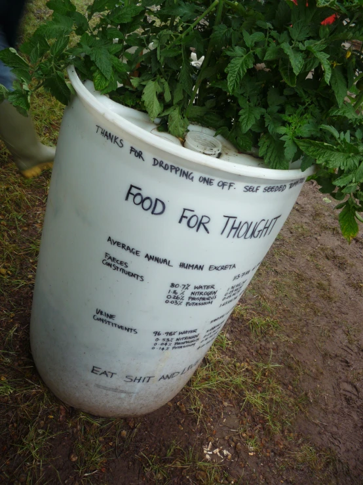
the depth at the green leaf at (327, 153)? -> 1.55 m
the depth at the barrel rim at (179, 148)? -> 1.51 m
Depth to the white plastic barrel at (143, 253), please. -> 1.67 m
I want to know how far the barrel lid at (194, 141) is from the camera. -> 1.60 m
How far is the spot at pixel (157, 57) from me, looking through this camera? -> 1.61 m
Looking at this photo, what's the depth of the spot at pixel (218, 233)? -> 1.65 m
